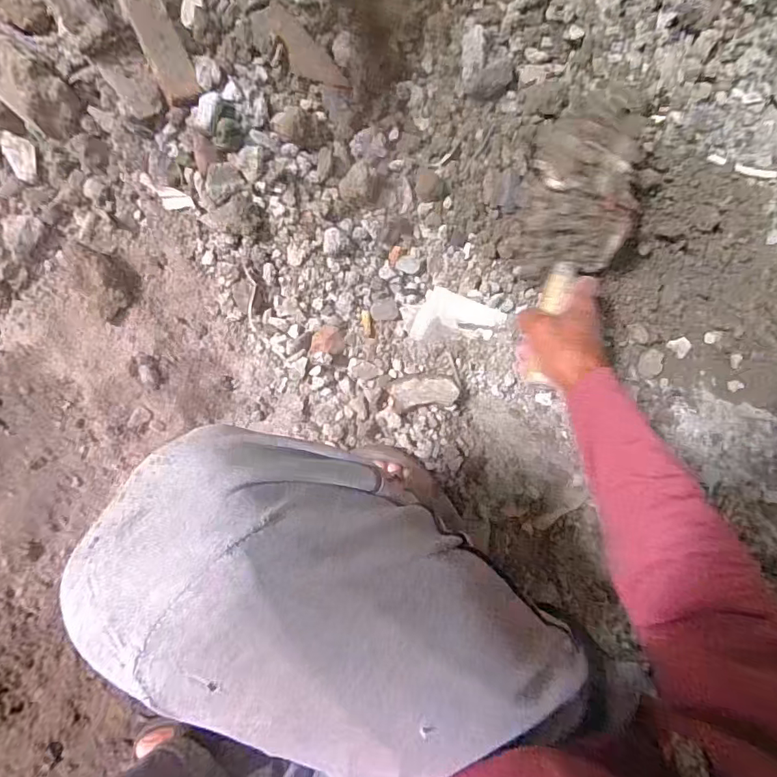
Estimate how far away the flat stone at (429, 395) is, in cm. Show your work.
Edge pixels: (389, 397), (460, 389)
True size ≈ 8.0 cm
Size in pixels = √((460 - 389)² + (397 - 389)²) = 71 px
Focal length ≈ 500 px
Depth = focal length · true size / size in pixels = 500 · 8.0 / 71 = 56.3 cm
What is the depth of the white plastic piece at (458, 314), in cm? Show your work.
Edge pixels: (414, 317), (508, 317)
True size ≈ 10.6 cm
Size in pixels = 508 - 414 = 94 px
Depth = focal length · true size / size in pixels = 500 · 10.6 / 94 = 56.4 cm
